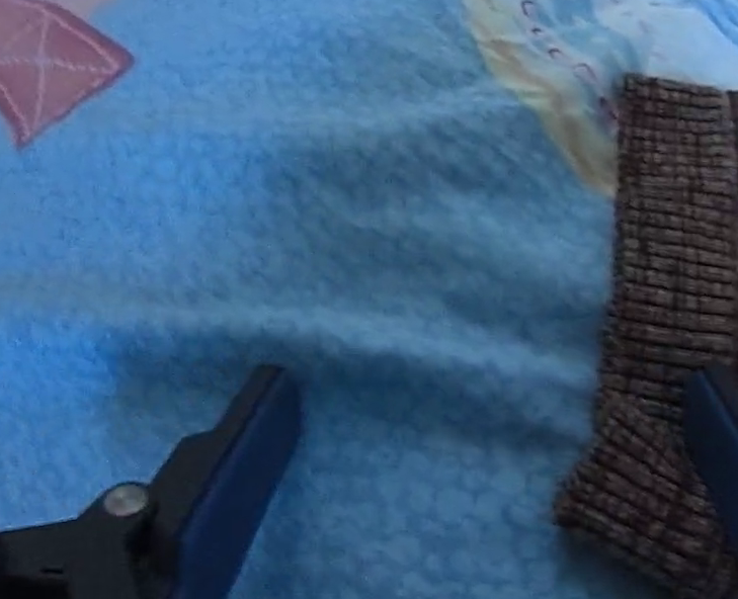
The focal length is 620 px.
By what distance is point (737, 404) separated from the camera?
0.085m

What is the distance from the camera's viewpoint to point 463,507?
4.02 inches

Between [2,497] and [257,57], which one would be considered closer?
[2,497]

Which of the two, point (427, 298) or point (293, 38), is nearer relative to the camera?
point (427, 298)

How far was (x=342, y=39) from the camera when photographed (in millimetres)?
161

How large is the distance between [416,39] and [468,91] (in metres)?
0.025

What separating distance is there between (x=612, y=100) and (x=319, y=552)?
123mm

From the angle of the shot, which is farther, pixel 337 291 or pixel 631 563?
pixel 337 291

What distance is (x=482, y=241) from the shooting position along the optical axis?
0.413 feet

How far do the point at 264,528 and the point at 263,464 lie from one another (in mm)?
16

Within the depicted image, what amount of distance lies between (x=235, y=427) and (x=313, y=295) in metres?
0.037

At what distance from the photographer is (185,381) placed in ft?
0.388

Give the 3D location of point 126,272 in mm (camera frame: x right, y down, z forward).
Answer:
(-55, -4, 131)

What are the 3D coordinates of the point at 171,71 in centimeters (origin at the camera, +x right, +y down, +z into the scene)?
(-5.9, -6.2, 16.2)

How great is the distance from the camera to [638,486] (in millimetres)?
95

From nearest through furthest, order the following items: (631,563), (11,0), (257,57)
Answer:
(631,563)
(257,57)
(11,0)

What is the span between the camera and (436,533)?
0.101 meters

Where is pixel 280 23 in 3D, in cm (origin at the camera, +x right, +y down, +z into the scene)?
(-2.8, -7.9, 16.7)

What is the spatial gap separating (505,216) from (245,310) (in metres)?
0.058

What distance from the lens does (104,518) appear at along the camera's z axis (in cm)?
7.5

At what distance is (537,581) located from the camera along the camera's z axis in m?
0.094

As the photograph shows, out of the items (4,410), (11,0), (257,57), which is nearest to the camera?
(4,410)

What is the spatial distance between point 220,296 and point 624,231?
8.4 cm
